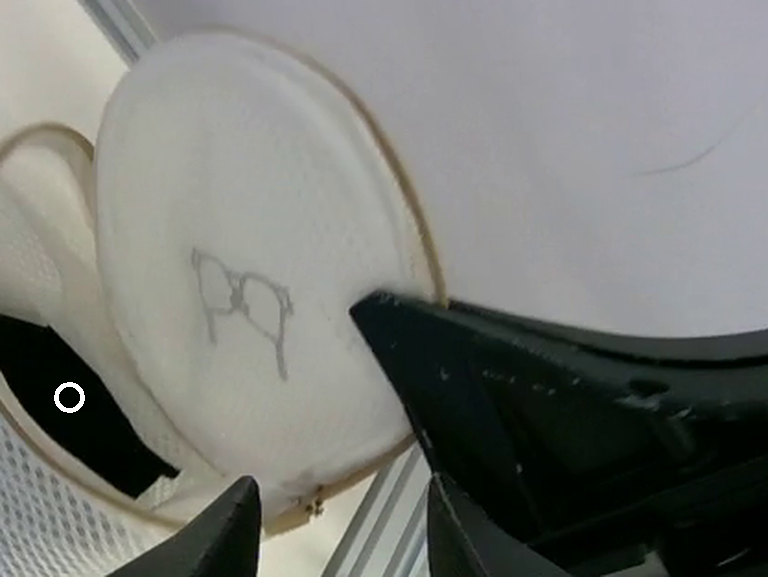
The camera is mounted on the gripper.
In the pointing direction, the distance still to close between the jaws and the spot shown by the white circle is 0.132 meters.
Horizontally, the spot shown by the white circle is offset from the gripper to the left.
